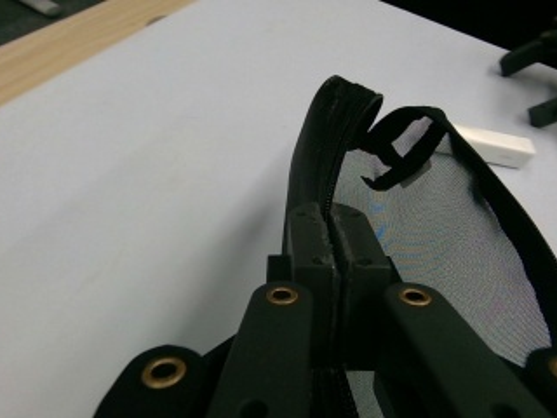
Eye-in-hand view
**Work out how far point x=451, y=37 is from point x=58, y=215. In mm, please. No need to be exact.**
Approximately 448 millimetres

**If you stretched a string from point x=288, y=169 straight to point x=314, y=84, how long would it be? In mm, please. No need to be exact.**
Approximately 113 millimetres

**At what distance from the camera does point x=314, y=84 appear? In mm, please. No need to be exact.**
Approximately 346 millimetres

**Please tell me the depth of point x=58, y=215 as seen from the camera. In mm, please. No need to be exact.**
Approximately 232 millimetres

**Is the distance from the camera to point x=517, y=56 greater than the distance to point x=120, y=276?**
Yes

